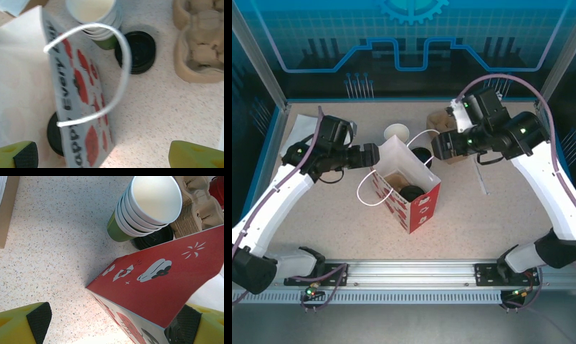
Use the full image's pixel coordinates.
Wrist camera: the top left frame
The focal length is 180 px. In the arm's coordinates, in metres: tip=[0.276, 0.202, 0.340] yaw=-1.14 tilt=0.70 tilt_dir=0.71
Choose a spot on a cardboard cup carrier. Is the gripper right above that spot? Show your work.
Cardboard cup carrier: at (207, 41)
Going straight down, the gripper lands at: (134, 127)
Error right in the image ≈ 0.152 m
Error up in the image ≈ 0.166 m
Image right, in the arm's axes = (cos(yaw), sin(yaw)) = (cos(-1.14), sin(-1.14)) = (0.418, -0.909)
Image up, in the arm's axes = (-sin(yaw), cos(yaw)) = (0.909, 0.418)
Move = error right * image right + error up * image up = 0.152 * (0.418, -0.909) + 0.166 * (0.909, 0.418) = (0.214, -0.069) m
Target = tip + move = (0.276, 0.202) + (0.214, -0.069) = (0.490, 0.133) m
Length of the move = sqrt(0.214^2 + (-0.069)^2) = 0.225 m
Lined up (within 0.02 m)? 0.225 >= 0.02, so no
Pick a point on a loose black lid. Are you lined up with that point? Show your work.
Loose black lid: at (135, 51)
Going straight down, the gripper lands at: (134, 127)
Error right in the image ≈ 0.013 m
Error up in the image ≈ 0.168 m
Image right, in the arm's axes = (cos(yaw), sin(yaw)) = (cos(-1.14), sin(-1.14)) = (0.418, -0.909)
Image up, in the arm's axes = (-sin(yaw), cos(yaw)) = (0.909, 0.418)
Move = error right * image right + error up * image up = 0.013 * (0.418, -0.909) + 0.168 * (0.909, 0.418) = (0.158, 0.058) m
Target = tip + move = (0.276, 0.202) + (0.158, 0.058) = (0.434, 0.260) m
Length of the move = sqrt(0.158^2 + 0.058^2) = 0.168 m
Lined up (within 0.02 m)? 0.168 >= 0.02, so no
